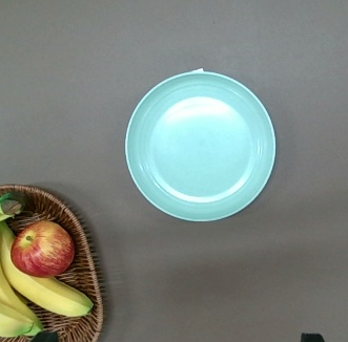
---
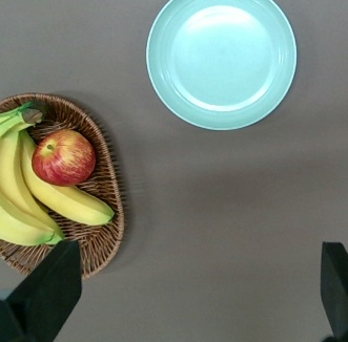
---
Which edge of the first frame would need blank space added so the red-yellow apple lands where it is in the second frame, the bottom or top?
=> Bottom
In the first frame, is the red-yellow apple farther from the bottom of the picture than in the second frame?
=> No
